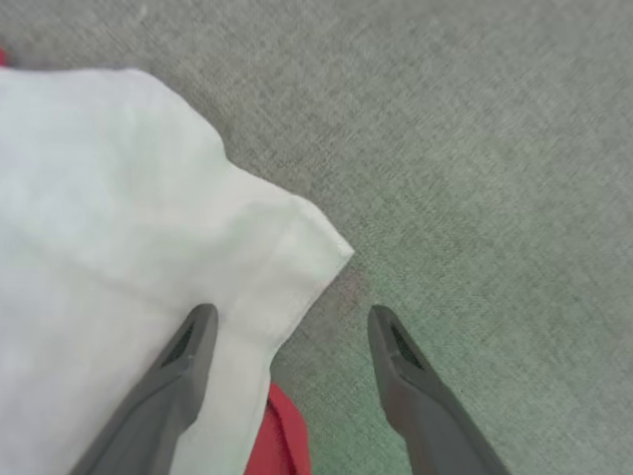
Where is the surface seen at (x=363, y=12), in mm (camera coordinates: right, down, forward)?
(14, -68, 117)

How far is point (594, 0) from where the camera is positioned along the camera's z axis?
0.453 ft

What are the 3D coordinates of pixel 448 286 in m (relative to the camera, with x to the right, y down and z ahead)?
(0.041, 0.015, 0.122)

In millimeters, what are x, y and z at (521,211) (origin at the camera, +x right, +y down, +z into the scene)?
(66, -8, 129)

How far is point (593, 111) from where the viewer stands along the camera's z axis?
136 millimetres

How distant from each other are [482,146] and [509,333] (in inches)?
2.41

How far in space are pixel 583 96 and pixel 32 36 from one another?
17.3 cm

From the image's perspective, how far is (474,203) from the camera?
0.409 feet

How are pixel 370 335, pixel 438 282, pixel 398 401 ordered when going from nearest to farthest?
pixel 398 401 → pixel 370 335 → pixel 438 282

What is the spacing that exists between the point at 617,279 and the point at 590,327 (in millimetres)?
20

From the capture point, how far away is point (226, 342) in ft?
0.325

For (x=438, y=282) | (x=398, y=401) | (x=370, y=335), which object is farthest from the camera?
(x=438, y=282)

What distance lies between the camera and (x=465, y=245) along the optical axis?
0.406 ft

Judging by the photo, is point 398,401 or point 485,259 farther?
point 485,259

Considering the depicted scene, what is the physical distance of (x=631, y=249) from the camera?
140 millimetres

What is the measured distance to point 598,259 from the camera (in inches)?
5.35

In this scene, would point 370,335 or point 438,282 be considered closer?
point 370,335

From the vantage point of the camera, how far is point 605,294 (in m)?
0.137

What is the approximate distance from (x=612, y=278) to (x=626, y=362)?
3.1 cm

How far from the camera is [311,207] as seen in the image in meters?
0.109

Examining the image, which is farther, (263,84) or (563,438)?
(563,438)

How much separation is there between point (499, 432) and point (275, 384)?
7.7 cm

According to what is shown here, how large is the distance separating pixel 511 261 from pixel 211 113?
0.342 feet
